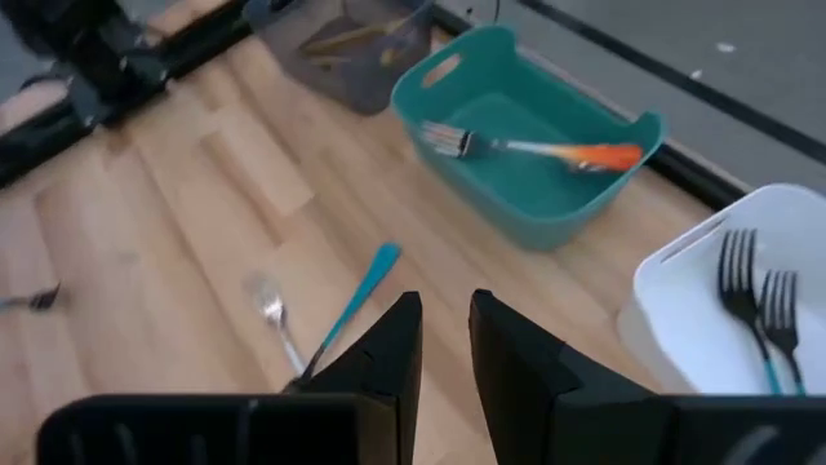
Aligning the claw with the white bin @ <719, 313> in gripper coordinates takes 22.3 cm right and 11.0 cm down.
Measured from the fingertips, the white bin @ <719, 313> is 30.5 cm away.
